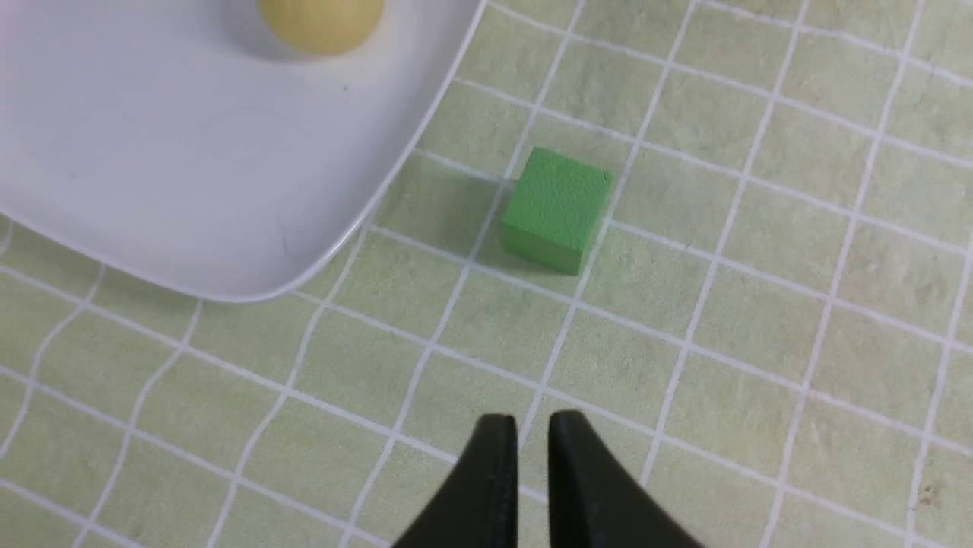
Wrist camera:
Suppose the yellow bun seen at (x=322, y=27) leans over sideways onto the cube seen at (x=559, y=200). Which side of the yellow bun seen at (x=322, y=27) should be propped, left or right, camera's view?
right
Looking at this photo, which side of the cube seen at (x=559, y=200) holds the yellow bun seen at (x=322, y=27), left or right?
left
